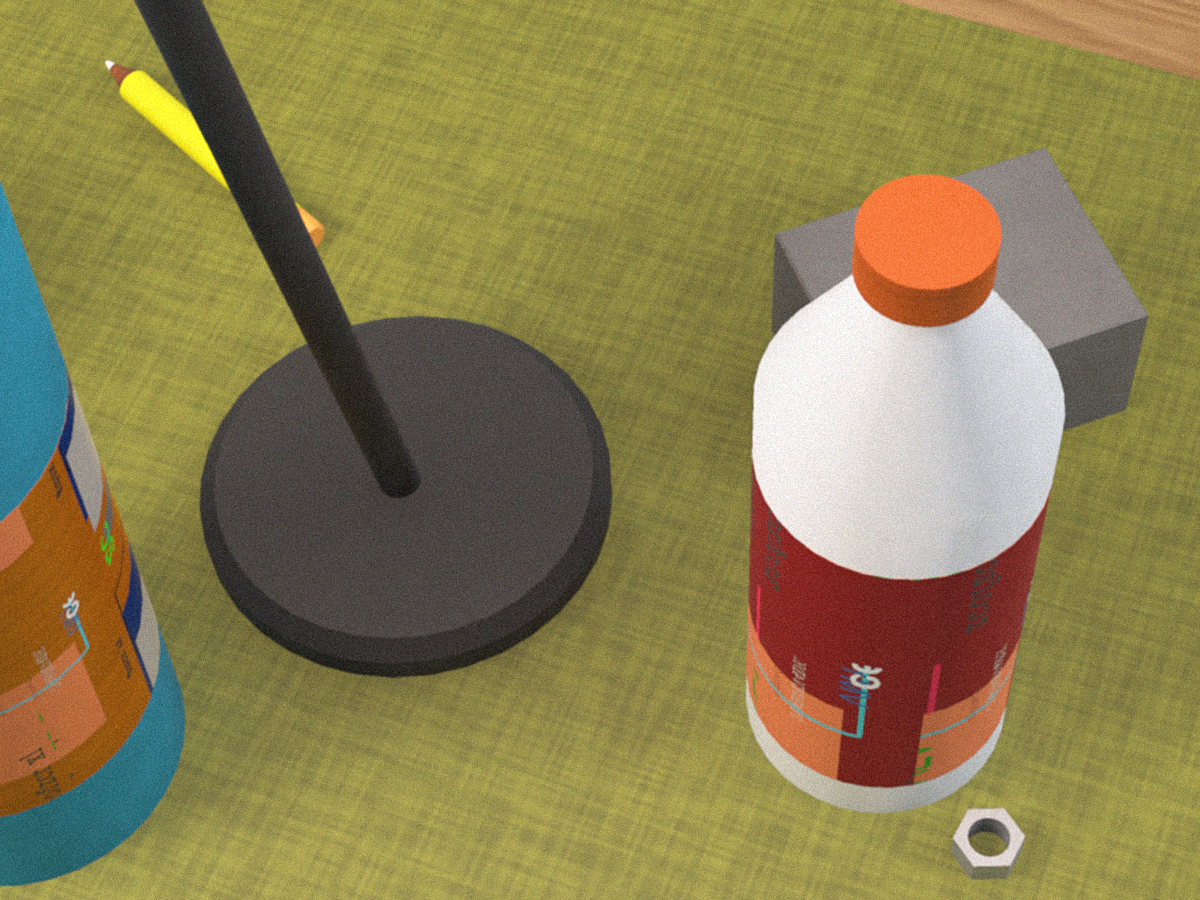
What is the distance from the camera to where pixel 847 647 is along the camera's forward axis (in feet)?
2.00

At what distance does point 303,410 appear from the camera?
2.411 ft

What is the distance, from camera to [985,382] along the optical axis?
0.55 m

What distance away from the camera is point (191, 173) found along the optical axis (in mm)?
808

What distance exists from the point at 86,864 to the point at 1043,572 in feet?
0.89

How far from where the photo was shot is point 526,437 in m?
0.73

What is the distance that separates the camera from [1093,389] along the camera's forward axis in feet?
2.39

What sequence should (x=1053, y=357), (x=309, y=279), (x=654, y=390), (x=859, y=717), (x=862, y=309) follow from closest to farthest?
(x=862, y=309), (x=309, y=279), (x=859, y=717), (x=1053, y=357), (x=654, y=390)

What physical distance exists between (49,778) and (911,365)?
0.797ft

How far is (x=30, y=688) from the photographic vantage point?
1.980ft

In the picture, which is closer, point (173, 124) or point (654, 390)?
point (654, 390)

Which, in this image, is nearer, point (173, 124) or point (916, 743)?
point (916, 743)

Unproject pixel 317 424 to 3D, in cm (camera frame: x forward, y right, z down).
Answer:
(73.2, -8.0, -0.7)

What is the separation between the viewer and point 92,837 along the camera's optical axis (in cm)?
67.0

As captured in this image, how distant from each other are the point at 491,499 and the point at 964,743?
14.9 centimetres

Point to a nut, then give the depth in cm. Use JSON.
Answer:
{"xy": [995, 826], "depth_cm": 67.1}

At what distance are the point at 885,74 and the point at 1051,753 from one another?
24.3 cm

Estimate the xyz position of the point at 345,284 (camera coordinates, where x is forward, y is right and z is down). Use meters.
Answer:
(0.782, -0.077, -0.050)
